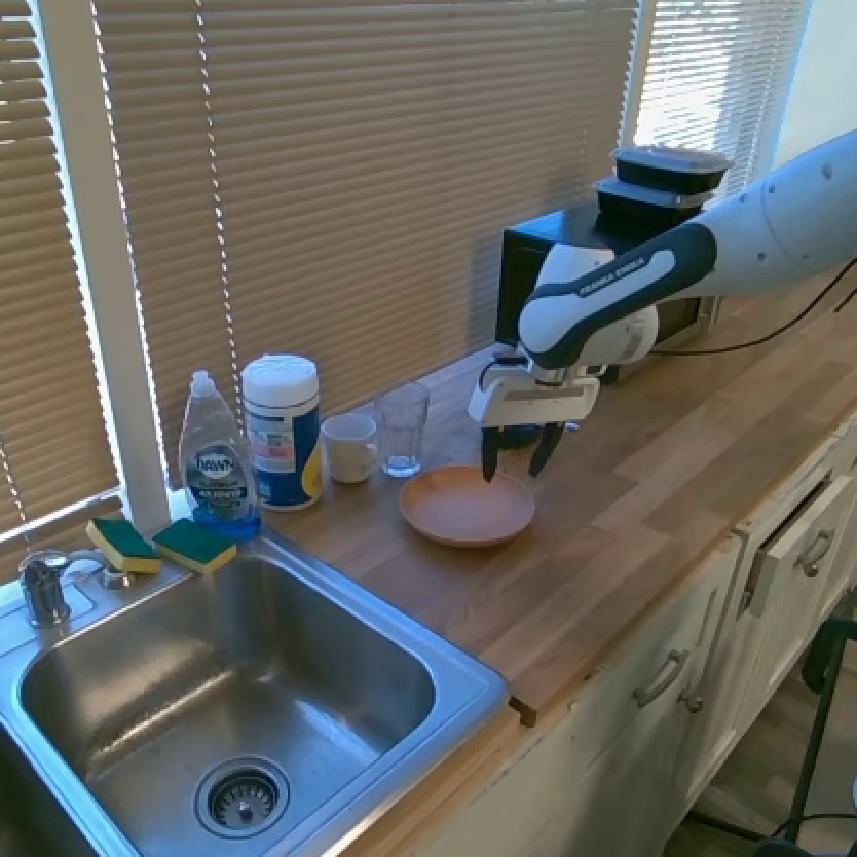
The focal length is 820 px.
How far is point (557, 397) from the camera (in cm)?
114.3
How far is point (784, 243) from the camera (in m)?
0.760
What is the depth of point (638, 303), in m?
0.854
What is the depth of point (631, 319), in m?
0.966
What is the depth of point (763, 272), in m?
0.792
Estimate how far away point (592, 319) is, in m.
0.894
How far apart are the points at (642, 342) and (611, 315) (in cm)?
12.7
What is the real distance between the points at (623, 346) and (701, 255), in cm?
18.5
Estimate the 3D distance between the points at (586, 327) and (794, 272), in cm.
20.5
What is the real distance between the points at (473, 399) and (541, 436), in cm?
15.4
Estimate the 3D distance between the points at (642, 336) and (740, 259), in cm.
19.4
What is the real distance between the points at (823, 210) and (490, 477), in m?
0.557
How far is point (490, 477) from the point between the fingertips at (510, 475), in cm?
4.9
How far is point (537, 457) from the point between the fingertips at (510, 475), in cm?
4.9
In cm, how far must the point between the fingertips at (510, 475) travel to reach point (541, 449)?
5.9
